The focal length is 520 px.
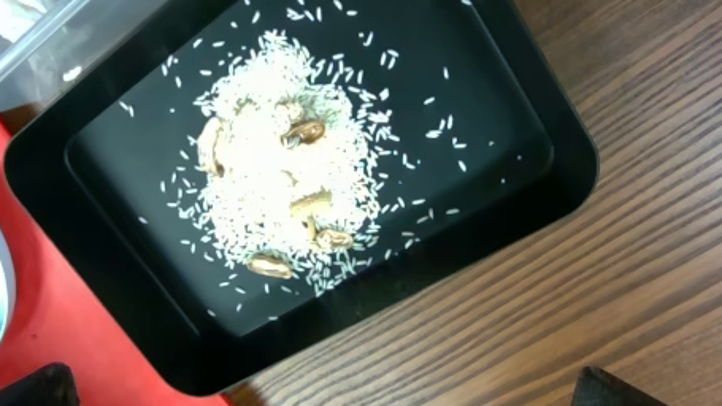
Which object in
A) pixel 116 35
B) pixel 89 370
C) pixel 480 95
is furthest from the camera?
pixel 89 370

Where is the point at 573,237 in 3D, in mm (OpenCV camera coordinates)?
(117, 19, 293)

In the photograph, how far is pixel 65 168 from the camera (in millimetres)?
306

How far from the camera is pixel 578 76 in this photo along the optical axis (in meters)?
0.267

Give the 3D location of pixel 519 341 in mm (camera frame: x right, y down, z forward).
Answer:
(95, 83, 317)

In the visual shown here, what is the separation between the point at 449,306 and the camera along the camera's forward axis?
1.031 feet

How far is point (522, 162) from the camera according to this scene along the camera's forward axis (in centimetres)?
28.1

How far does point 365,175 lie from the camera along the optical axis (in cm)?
28.9

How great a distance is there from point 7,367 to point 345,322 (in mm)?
272

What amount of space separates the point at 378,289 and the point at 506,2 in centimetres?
16.1

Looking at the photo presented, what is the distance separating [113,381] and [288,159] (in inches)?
8.56

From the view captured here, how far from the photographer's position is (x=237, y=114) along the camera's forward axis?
28.2cm

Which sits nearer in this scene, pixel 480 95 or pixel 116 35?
pixel 116 35

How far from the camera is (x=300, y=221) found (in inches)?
11.73

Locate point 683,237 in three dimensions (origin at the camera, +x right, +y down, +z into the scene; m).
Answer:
(0.172, 0.018, 0.288)

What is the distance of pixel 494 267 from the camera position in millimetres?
303

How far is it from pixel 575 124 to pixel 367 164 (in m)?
0.106

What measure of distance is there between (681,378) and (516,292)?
0.110 meters

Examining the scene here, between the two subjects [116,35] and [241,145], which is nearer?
[116,35]

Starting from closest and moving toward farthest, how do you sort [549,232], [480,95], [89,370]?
[480,95]
[549,232]
[89,370]

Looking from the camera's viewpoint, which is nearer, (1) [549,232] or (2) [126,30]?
(2) [126,30]

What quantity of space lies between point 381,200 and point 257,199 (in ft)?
0.235

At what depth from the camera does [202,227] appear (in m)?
0.311
